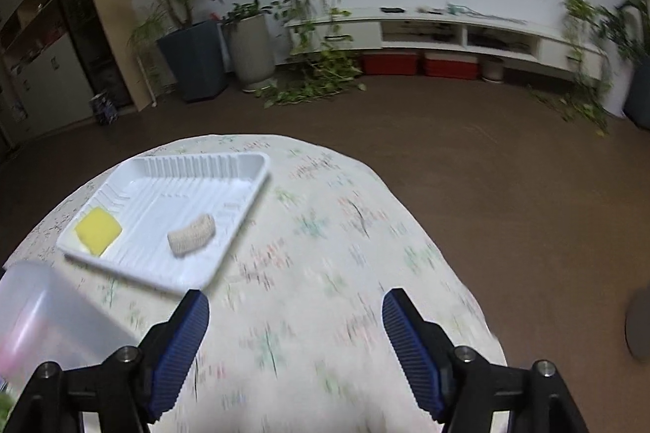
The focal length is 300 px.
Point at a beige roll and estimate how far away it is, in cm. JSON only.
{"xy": [191, 236], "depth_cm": 29.8}
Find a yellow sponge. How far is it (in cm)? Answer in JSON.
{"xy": [97, 231], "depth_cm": 33.5}
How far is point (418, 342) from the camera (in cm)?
8.0
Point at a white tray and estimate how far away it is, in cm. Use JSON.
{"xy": [239, 214], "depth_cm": 29.7}
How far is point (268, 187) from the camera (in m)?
0.367
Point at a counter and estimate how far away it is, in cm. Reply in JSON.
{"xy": [343, 268], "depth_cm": 26.5}
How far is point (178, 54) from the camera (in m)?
1.680
